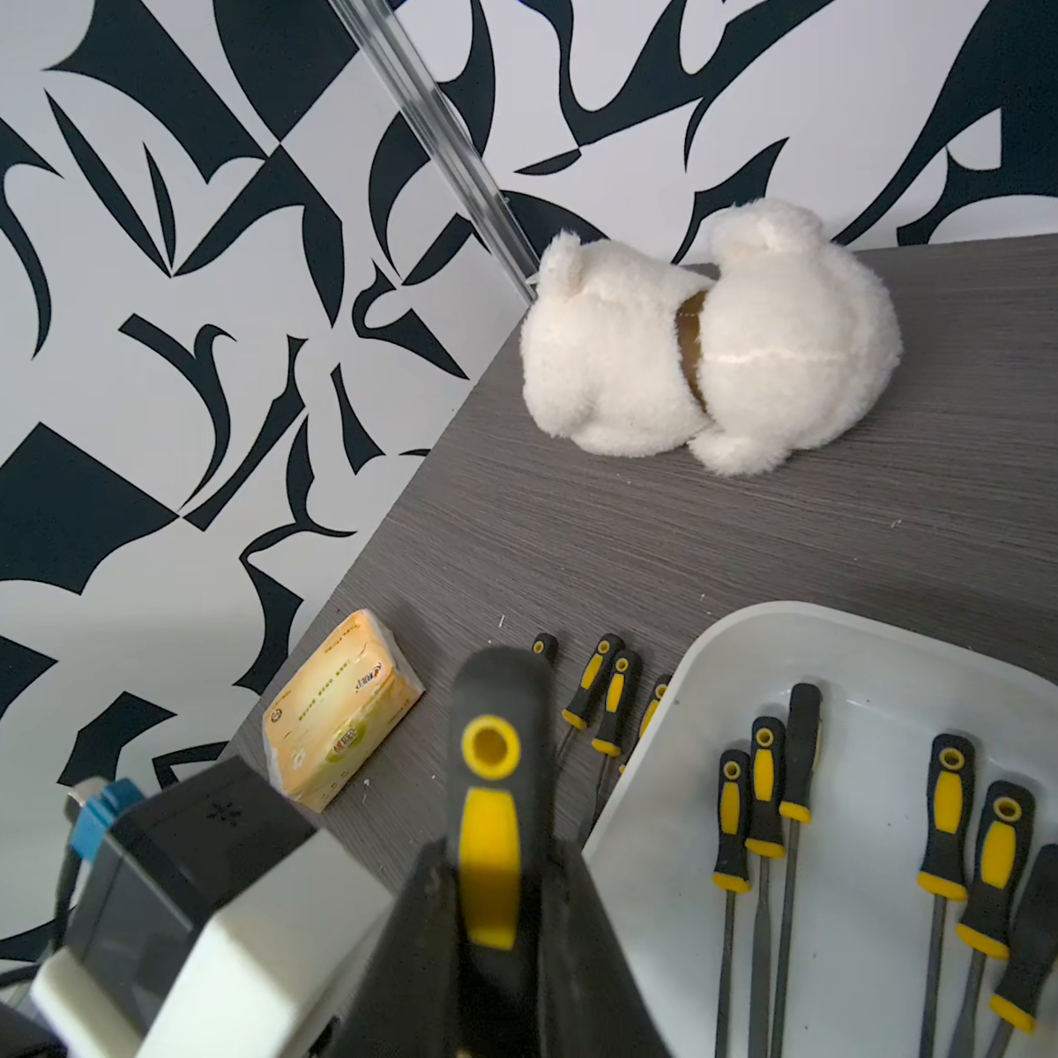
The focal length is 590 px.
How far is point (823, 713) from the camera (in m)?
0.299
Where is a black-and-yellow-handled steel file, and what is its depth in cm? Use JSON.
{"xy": [1009, 806], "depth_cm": 23.6}
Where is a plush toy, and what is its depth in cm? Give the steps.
Position in the image: (744, 365)
Opposite edges: (525, 376), (893, 314)
Apparent span = sqrt((893 - 525)^2 + (376 - 314)^2) = 373 px
True span ≈ 22.1 cm
Depth = focal length * true span / apparent span = 590 * 22.1 / 373 = 35.0 cm
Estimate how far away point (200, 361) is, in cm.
57.8
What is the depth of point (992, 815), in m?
0.236
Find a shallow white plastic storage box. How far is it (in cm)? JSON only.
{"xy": [908, 689], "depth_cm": 26.2}
